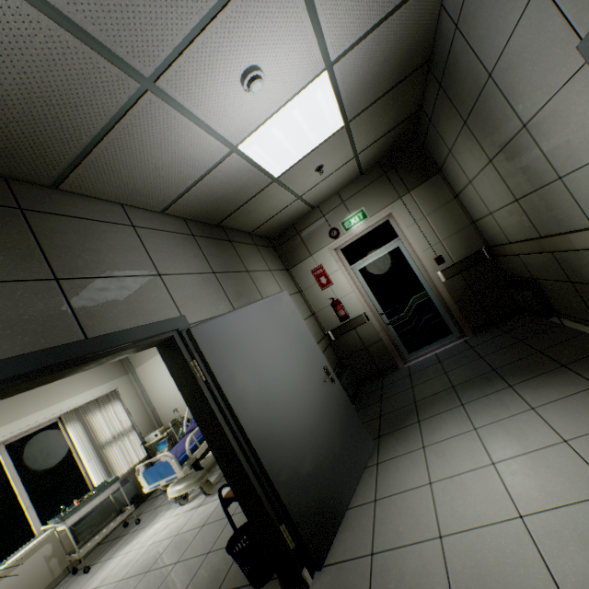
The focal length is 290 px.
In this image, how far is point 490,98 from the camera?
8.15ft

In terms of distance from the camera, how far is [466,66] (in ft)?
8.34

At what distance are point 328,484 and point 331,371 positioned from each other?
1133 mm

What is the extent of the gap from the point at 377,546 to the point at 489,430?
1365mm

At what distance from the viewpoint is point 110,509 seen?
5504 mm

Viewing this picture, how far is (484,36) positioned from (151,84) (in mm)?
2350

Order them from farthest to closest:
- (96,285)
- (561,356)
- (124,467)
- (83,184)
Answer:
1. (124,467)
2. (561,356)
3. (83,184)
4. (96,285)

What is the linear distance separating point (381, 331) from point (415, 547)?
141 inches

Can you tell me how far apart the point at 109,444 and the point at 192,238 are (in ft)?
17.8

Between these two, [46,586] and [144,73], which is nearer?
[144,73]

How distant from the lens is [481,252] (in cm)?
469

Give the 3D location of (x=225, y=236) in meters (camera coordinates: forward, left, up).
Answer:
(4.03, 0.94, 0.80)

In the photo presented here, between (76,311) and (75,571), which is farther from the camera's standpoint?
(75,571)

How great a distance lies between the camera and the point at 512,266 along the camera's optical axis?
4137mm

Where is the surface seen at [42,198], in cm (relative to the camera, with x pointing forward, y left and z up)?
(192, 164, 63)

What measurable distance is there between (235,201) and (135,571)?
15.5 ft

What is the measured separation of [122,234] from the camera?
7.78 ft

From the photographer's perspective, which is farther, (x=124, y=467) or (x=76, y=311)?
(x=124, y=467)

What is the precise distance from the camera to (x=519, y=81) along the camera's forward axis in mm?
2078

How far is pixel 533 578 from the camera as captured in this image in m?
1.46

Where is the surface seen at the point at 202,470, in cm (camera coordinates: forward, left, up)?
(464, 146, -278)

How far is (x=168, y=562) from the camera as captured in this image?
3.41 metres

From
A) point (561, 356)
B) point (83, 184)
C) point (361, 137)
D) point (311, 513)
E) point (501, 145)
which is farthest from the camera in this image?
point (361, 137)
